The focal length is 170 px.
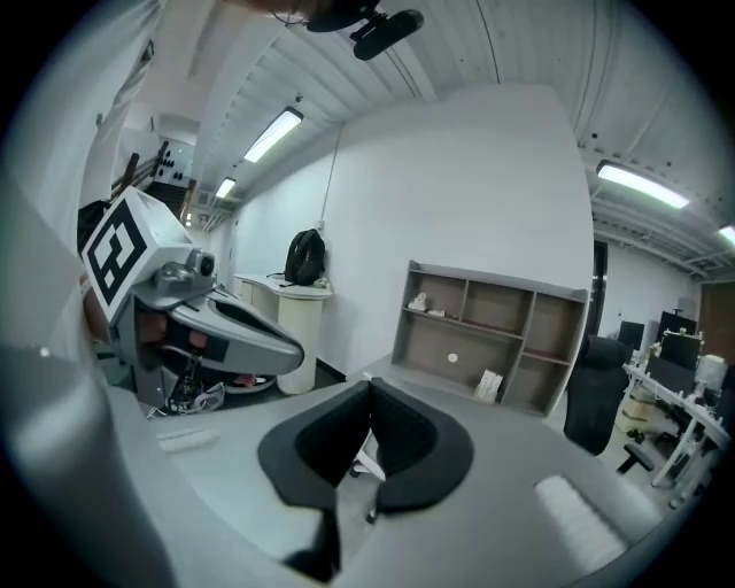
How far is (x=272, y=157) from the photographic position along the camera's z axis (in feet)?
7.266

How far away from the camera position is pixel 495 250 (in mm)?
781

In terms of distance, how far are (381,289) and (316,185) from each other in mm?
1399

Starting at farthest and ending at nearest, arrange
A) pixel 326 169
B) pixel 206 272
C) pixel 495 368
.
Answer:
pixel 326 169, pixel 495 368, pixel 206 272

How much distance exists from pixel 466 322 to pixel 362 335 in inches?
29.02

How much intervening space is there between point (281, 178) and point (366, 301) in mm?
2404

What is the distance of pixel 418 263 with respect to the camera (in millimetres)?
1015

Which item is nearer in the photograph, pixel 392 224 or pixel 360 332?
pixel 392 224

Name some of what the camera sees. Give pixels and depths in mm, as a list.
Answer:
- black backpack (304, 255): 1435 mm

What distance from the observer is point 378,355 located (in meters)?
1.195

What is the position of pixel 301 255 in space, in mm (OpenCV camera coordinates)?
(-552, -320, 1383)

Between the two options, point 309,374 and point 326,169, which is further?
point 326,169

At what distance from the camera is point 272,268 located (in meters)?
2.139

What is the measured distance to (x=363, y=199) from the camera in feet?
4.207

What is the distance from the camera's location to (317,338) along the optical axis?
1184 millimetres

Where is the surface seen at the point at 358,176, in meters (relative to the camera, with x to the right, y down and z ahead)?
(-0.074, -1.004, 1.319)

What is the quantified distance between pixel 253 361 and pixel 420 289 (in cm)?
99.1

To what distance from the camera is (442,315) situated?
0.860m
